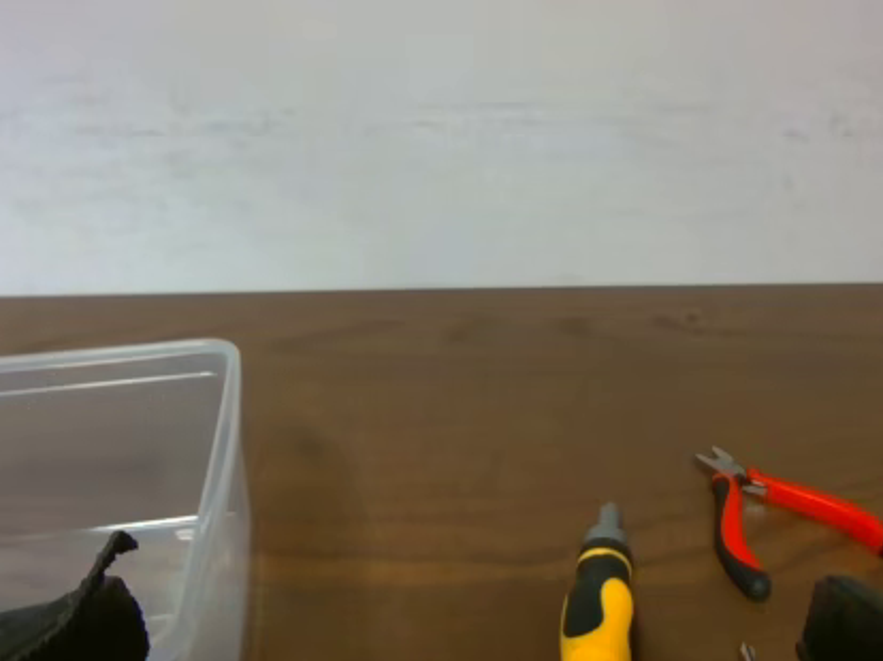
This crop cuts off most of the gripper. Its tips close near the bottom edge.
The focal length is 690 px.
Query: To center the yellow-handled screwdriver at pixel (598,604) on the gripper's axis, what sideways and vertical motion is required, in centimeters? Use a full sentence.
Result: The alignment correction needed for the yellow-handled screwdriver at pixel (598,604) in the gripper's frame is 5.1 centimetres right and 12.2 centimetres down.
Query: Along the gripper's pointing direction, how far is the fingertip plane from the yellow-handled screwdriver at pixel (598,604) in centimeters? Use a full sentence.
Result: Measured along the approach axis, the fingertips are short of the yellow-handled screwdriver at pixel (598,604) by 14.0 centimetres.
